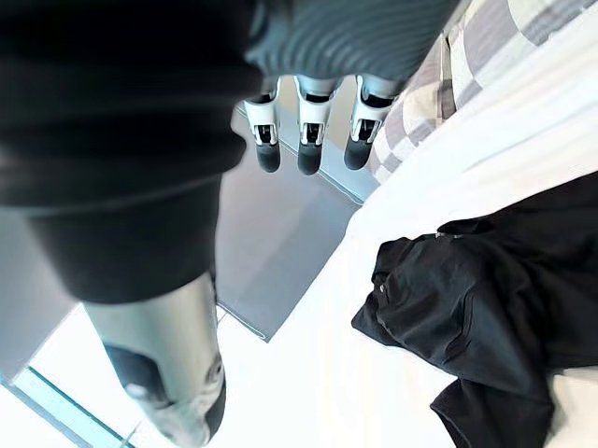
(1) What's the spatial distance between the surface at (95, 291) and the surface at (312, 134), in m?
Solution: Around 0.161 m.
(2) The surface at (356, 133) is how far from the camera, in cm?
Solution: Around 17.5 cm.
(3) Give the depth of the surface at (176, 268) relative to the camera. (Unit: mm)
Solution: Around 64 mm.
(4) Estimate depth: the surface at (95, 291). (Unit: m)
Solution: Around 0.062 m.
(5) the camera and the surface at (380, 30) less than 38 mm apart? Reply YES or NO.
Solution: NO.
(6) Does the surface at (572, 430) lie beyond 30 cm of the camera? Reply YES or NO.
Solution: NO.
